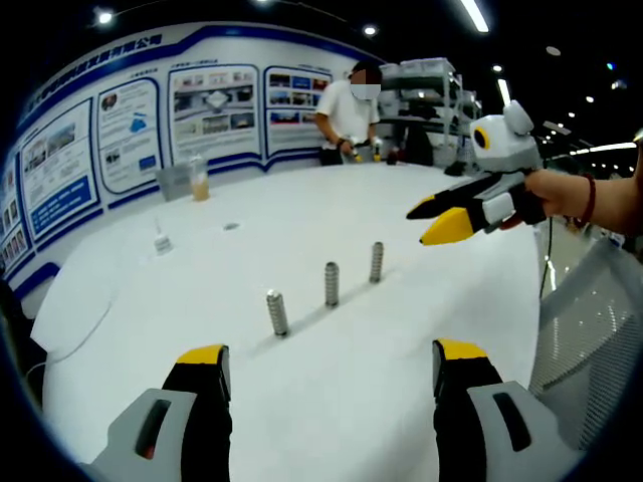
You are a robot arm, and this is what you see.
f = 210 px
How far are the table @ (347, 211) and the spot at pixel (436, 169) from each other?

about 4.5 ft

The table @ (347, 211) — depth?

about 1.8 ft

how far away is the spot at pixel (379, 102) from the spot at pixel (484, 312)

about 9.4 ft

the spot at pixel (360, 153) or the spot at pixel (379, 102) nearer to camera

the spot at pixel (360, 153)

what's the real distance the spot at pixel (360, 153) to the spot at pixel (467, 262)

about 4.6 ft

